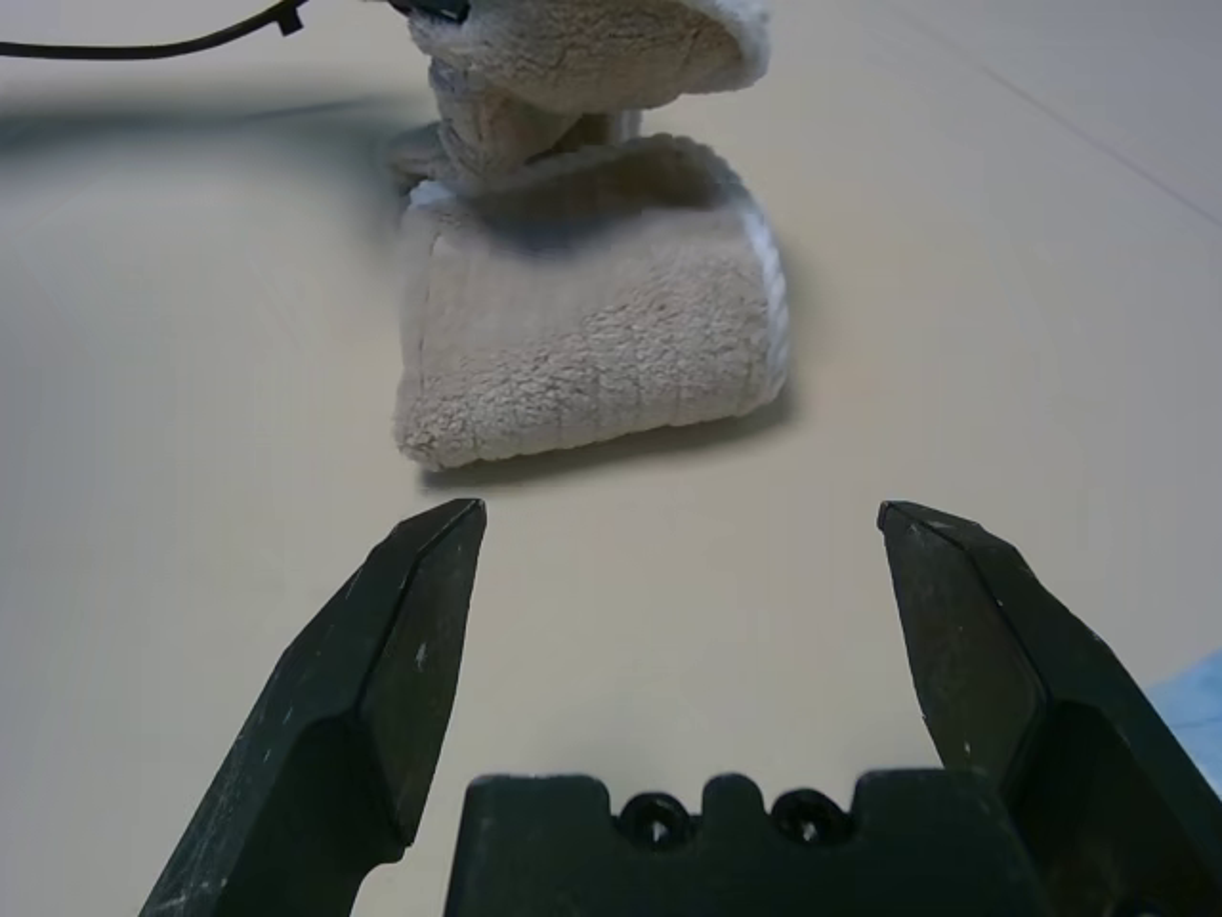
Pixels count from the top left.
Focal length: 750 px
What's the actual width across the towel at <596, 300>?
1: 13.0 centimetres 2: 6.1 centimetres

1

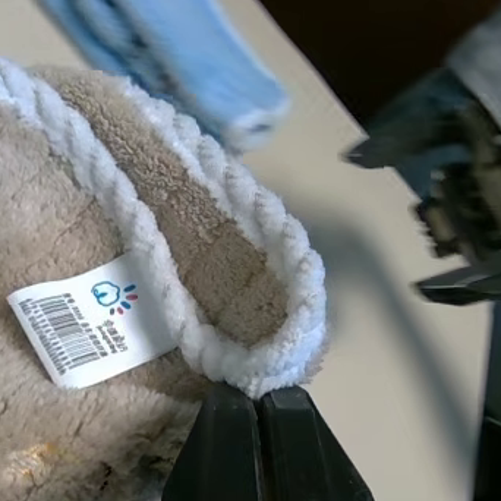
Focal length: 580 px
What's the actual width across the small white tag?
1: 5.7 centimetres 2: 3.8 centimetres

2

